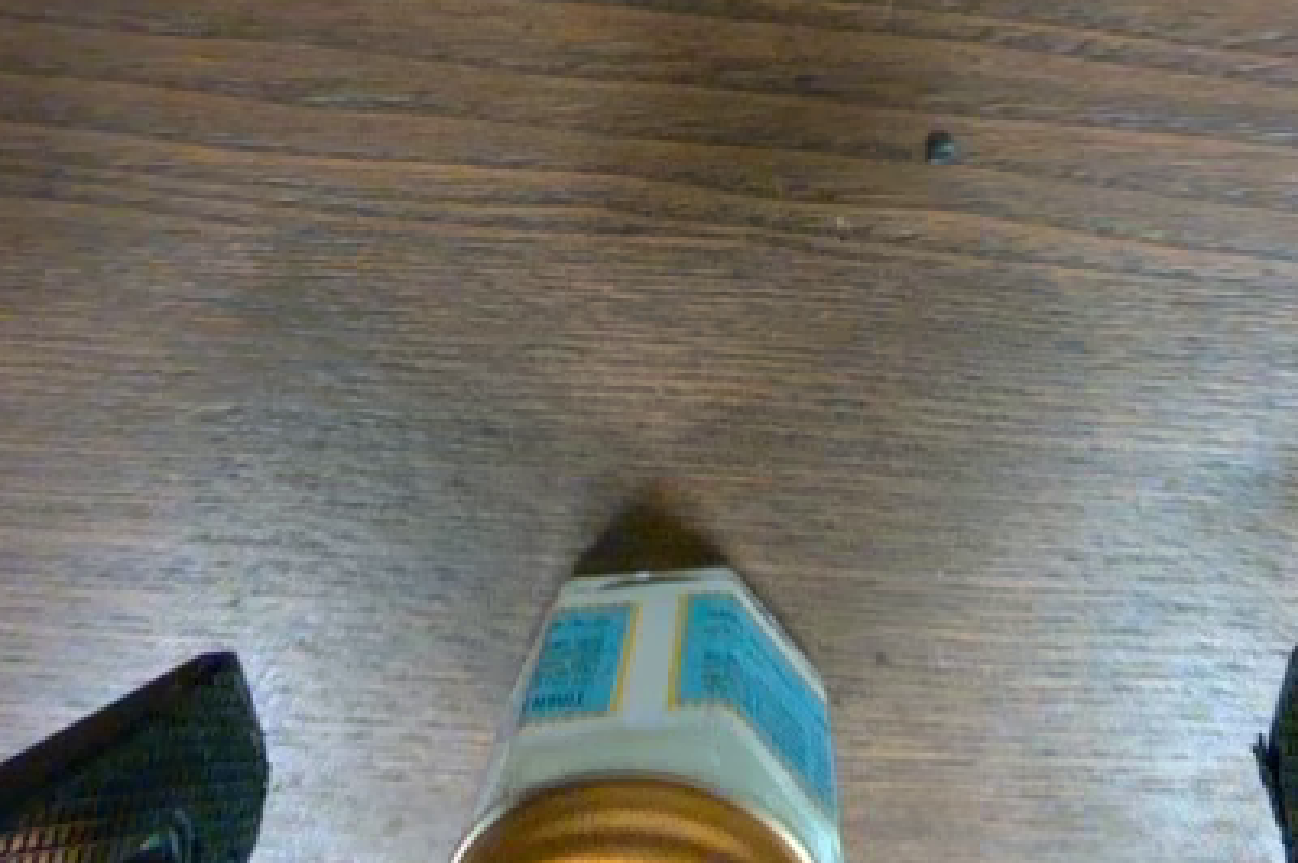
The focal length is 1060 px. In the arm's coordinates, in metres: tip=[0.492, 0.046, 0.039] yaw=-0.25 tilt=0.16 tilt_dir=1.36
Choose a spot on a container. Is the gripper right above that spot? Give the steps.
Container: pixel (660, 783)
Spot straight below the gripper: (771, 484)
Offset right in the image ≈ -0.009 m
Offset up in the image ≈ -0.012 m
Image right, in the arm's axes = (cos(yaw), sin(yaw)) = (cos(-0.25), sin(-0.25)) = (0.969, -0.247)
Image up, in the arm's axes = (-sin(yaw), cos(yaw)) = (0.247, 0.969)
Move = offset right × image right + offset up × image up = -0.009 × (0.969, -0.247) + (-0.012) × (0.247, 0.969) = (-0.012, -0.009) m
Target = tip + move = (0.492, 0.046) + (-0.012, -0.009) = (0.480, 0.037) m
Length of the move = √((-0.012)² + (-0.009)²) = 0.015 m
Lined up (within 0.02 m)? 0.015 < 0.02, so yes
